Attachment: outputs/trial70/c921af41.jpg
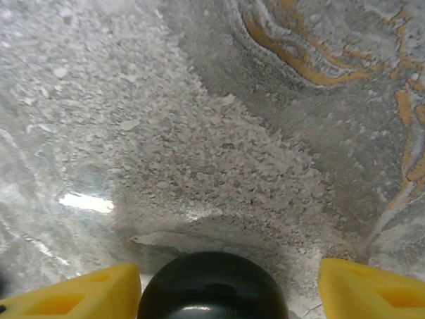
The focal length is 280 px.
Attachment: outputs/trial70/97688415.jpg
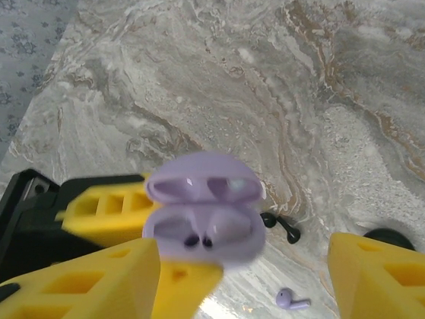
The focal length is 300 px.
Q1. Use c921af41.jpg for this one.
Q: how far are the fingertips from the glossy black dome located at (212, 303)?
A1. 1.9 centimeters.

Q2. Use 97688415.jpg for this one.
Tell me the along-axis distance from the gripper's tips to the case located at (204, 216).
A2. 2.3 centimeters.

